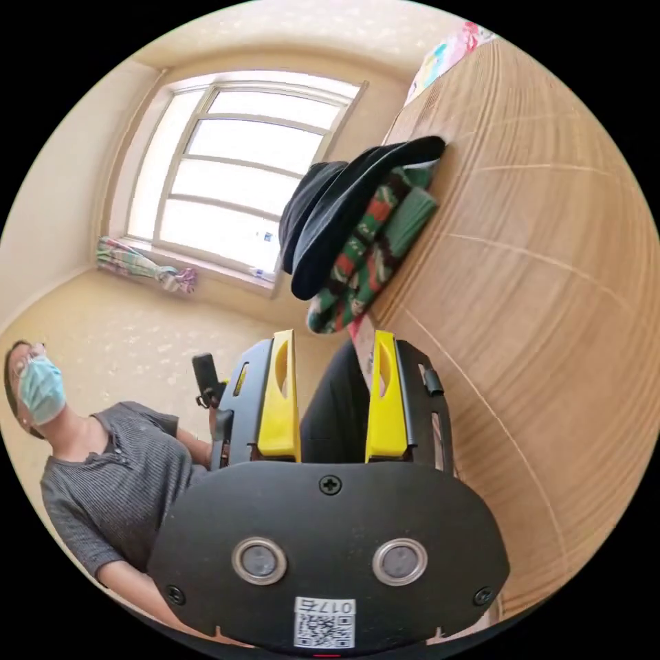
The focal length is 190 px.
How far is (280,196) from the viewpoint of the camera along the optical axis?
1089 mm

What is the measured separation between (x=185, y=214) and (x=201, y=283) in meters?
0.602

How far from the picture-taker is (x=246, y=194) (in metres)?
1.063

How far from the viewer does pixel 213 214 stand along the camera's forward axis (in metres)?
1.109

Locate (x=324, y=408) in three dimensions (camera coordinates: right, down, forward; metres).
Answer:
(-0.010, 0.101, 0.263)

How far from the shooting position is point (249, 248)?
1242mm

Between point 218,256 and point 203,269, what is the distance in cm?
14.8

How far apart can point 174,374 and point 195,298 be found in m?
0.744

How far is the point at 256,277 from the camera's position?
4.286ft

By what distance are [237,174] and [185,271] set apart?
2.602 feet

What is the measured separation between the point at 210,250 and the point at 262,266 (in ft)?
1.494

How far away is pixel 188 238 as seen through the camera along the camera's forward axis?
1169mm

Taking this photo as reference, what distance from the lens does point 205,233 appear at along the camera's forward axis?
3.835ft

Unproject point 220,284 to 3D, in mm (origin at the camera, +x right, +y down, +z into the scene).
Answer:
(-810, -384, 1252)

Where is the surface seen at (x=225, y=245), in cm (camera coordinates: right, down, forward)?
(-78.8, -68.2, 122.1)

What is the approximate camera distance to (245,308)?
1.352 m

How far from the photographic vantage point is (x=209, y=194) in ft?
3.380

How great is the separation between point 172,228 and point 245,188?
2.362 feet
